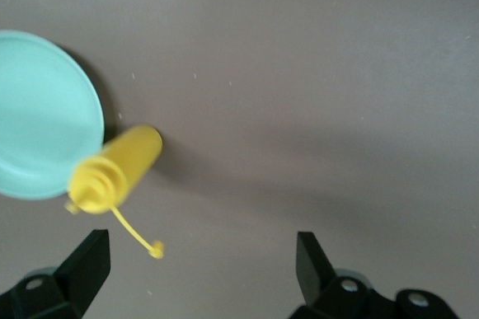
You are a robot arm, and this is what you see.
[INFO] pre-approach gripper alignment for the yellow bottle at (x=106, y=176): left: 8 centimetres; up: 1 centimetre
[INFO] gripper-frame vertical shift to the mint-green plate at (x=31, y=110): up: 5 centimetres
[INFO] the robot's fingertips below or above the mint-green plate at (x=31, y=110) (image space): below
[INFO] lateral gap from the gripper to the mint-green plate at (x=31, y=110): left: 23 centimetres
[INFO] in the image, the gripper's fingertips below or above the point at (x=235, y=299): above
